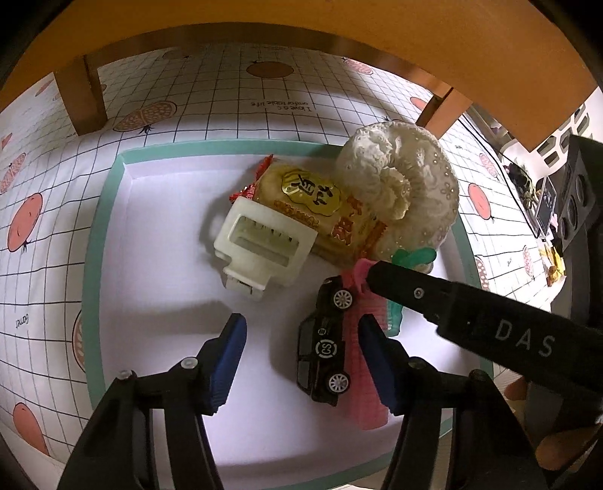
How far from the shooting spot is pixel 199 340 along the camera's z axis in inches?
4.81

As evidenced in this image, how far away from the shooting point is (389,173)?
0.510 feet

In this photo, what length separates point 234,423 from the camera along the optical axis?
4.32 inches

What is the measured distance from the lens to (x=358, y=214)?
0.482ft

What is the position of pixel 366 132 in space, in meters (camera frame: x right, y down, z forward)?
(0.047, -0.088, 0.140)

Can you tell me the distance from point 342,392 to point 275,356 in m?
0.05

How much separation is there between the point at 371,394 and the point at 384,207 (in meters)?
0.12

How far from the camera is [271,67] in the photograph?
0.25m

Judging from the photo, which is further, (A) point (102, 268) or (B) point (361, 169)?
(B) point (361, 169)

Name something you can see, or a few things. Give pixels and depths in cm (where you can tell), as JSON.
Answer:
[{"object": "yellow snack packet", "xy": [316, 203], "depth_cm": 14.4}, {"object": "orange wooden shelf", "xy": [338, 23]}, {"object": "cream lace cloth", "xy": [407, 181]}, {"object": "black toy car", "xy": [326, 346], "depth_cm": 10.9}]

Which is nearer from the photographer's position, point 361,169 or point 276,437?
point 276,437

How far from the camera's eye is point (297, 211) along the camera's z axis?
14.0cm

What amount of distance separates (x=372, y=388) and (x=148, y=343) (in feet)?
0.44

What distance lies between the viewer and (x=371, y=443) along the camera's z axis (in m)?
0.12

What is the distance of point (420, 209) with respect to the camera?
0.14m

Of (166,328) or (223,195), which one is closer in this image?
(166,328)

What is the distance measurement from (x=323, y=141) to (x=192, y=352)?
212 millimetres

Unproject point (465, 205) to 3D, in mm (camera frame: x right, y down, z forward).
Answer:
(217, -70, 242)
